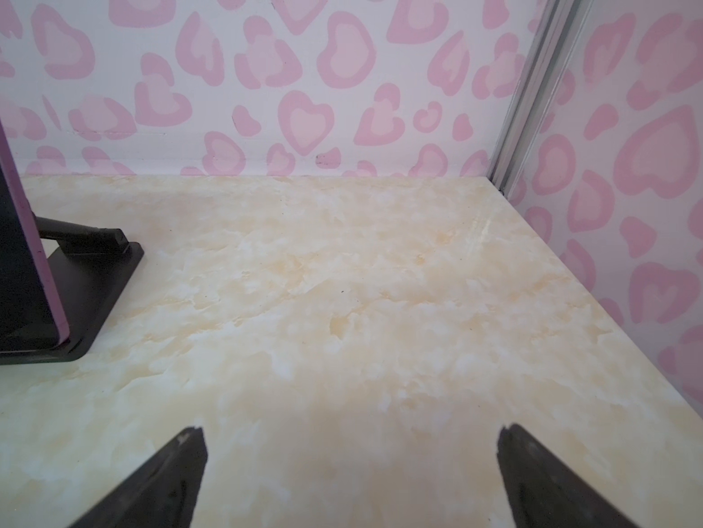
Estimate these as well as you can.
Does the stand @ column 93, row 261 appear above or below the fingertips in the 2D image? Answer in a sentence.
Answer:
The stand @ column 93, row 261 appears above the fingertips in the 2D image.
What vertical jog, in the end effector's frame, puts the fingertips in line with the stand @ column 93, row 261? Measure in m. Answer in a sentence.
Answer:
The up/down move of the end effector in its own frame that lines it up with the stand @ column 93, row 261 is 0.023 m down.
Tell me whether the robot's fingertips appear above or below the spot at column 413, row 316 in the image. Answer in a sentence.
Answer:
In the image, the robot's fingertips are below the spot at column 413, row 316.
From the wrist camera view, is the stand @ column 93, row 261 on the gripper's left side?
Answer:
Yes.
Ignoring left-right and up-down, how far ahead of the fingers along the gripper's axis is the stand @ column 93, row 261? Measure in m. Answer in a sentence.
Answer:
Moving straight along its axis, the tool tip reaches the level of the stand @ column 93, row 261 after 0.177 m.
